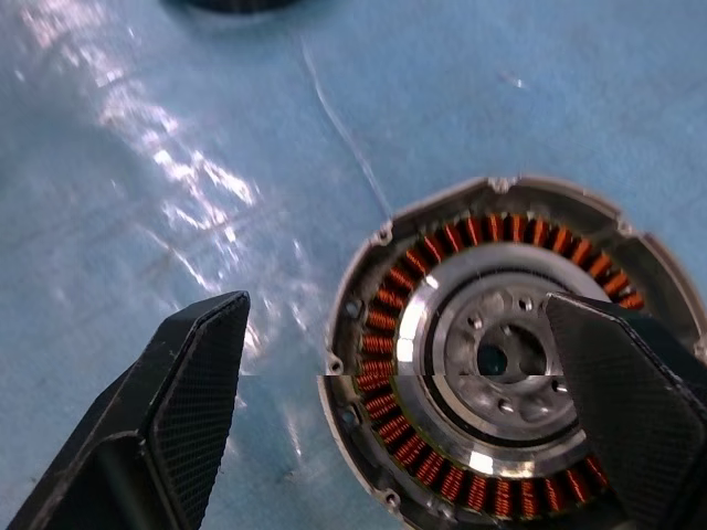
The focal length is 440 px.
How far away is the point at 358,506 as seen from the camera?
121 millimetres

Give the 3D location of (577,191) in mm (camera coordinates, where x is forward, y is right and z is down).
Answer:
(115, 61, -20)

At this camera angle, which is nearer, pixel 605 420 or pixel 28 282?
pixel 605 420

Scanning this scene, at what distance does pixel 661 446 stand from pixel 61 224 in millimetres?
164

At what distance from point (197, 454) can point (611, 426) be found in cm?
7.1

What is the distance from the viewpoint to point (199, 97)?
15.4 cm

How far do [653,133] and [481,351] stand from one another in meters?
0.109

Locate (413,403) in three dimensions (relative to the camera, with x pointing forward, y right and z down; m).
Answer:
(0.110, 0.017, 0.035)

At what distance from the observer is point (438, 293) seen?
0.364ft

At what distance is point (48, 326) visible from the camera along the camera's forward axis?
13.2 cm

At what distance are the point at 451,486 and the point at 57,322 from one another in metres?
0.122

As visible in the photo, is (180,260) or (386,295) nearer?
(386,295)

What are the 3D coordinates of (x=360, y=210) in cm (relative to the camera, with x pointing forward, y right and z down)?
(14.4, 0.4, -1.8)

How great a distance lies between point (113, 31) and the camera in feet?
0.528

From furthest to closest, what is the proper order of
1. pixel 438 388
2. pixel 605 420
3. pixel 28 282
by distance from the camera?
pixel 28 282 → pixel 438 388 → pixel 605 420

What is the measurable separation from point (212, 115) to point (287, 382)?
9.5 centimetres

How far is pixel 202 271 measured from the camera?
5.42 inches

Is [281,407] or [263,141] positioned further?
[263,141]

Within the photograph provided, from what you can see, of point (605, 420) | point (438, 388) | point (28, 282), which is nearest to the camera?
point (605, 420)

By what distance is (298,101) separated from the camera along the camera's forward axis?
0.507 feet

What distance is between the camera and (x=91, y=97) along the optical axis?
15.4 centimetres

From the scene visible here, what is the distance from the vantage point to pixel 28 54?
0.517 feet
